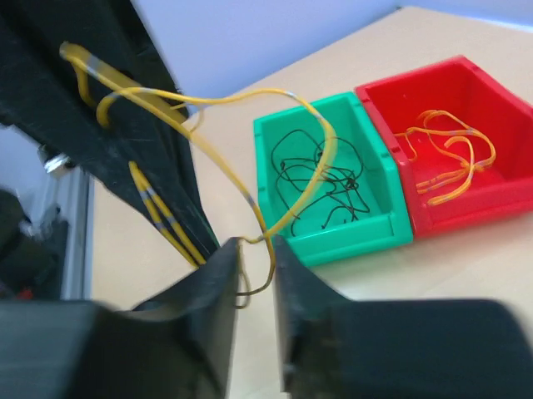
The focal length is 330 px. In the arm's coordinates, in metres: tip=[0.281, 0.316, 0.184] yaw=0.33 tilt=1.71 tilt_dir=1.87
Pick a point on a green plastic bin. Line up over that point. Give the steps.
Green plastic bin: at (322, 236)
Going straight down, the gripper lands at: (319, 375)
Offset right in the image ≈ 0.023 m
Offset up in the image ≈ 0.096 m
Image right, in the arm's axes = (cos(yaw), sin(yaw)) = (cos(0.33), sin(0.33)) = (0.946, 0.324)
Image up, in the arm's axes = (-sin(yaw), cos(yaw)) = (-0.324, 0.946)
Move = offset right × image right + offset up × image up = 0.023 × (0.946, 0.324) + 0.096 × (-0.324, 0.946) = (-0.009, 0.098) m
Target = tip + move = (0.281, 0.316) + (-0.009, 0.098) = (0.272, 0.414) m
Length of the move = √((-0.009)² + 0.098²) = 0.098 m
Already lined up (within 0.02 m)? 0.098 ≥ 0.02, so no
